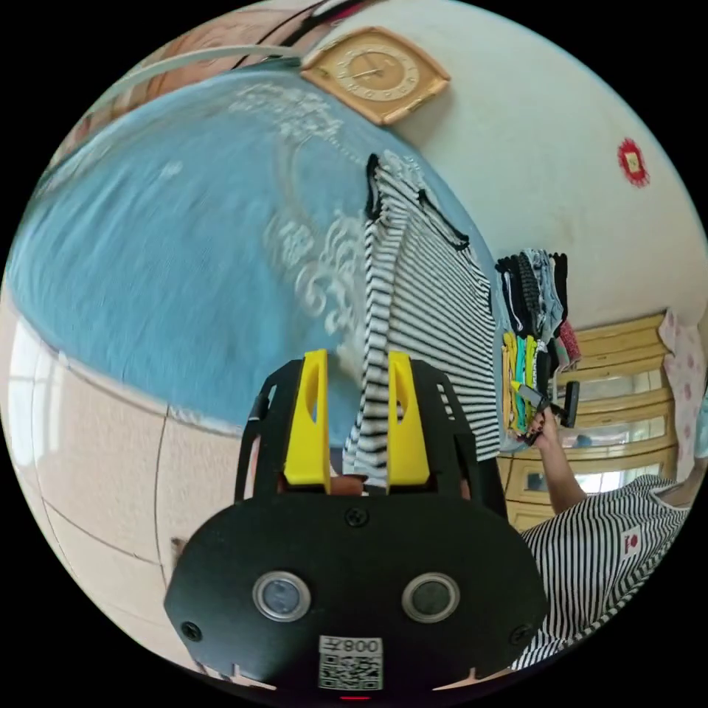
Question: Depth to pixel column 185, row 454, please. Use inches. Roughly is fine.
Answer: 22 inches

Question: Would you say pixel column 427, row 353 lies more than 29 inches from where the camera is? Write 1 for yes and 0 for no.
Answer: 0

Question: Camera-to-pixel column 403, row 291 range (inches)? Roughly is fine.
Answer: 13 inches

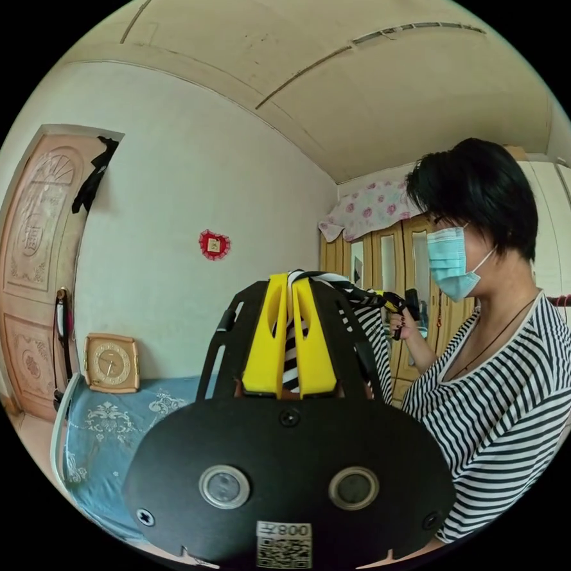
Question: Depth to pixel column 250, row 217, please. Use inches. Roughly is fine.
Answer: 72 inches

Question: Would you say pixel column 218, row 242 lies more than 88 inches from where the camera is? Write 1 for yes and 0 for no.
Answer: 0

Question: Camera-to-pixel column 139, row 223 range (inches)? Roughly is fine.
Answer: 42 inches

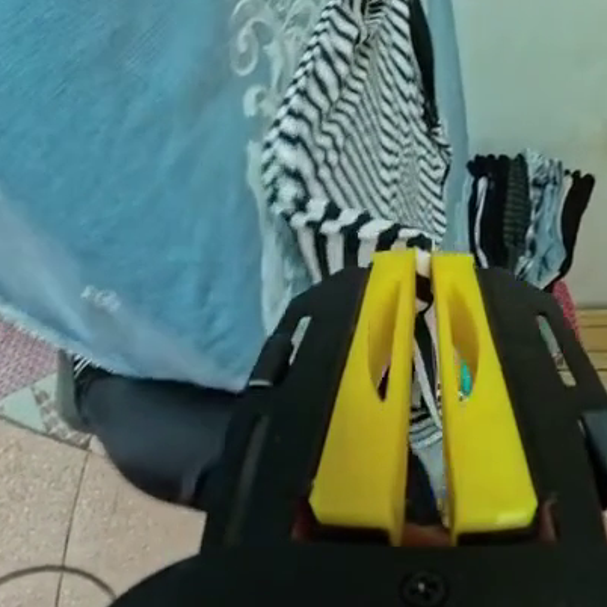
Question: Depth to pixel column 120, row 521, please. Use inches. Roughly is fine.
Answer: 36 inches

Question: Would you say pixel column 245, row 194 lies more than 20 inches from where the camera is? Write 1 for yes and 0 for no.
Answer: 0

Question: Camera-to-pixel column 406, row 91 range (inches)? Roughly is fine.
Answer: 23 inches

